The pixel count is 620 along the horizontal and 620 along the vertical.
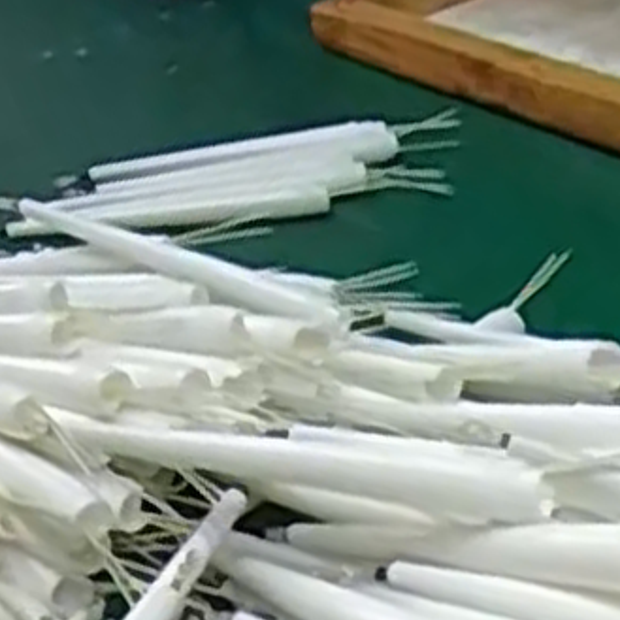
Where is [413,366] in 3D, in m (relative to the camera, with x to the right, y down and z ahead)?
(0.025, 0.014, 0.329)

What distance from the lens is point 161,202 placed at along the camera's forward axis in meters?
0.490

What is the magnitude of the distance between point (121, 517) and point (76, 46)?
417mm

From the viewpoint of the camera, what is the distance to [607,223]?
1.528ft

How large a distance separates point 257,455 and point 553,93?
0.287 metres

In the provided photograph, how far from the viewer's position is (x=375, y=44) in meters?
0.595

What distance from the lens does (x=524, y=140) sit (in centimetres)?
50.9

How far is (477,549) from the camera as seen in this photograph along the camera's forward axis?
25.2 cm

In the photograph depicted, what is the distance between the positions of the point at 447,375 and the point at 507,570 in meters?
0.091

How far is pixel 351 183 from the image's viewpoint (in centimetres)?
49.1

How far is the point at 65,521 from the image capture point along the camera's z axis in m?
0.290

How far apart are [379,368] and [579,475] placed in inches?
3.61

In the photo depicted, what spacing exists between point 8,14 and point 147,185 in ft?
0.825

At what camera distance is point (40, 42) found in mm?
671

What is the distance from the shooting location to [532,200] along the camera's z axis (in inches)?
18.89

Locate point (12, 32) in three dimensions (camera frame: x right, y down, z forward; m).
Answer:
(-0.151, -0.140, 0.683)

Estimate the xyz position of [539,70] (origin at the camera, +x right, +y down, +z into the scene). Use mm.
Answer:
(89, -92, 529)
